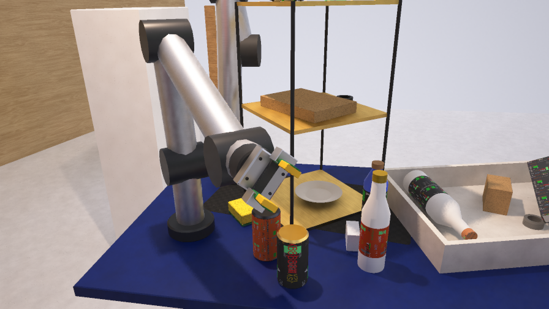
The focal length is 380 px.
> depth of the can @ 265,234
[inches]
I'd estimate 33.2 inches.
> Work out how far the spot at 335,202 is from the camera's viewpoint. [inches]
The spot at 335,202 sits about 43.7 inches away.
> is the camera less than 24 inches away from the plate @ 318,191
No
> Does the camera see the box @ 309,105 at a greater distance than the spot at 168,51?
Yes
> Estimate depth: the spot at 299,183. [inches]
Maybe 48.5 inches.
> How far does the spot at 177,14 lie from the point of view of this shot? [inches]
Maybe 81.8 inches.
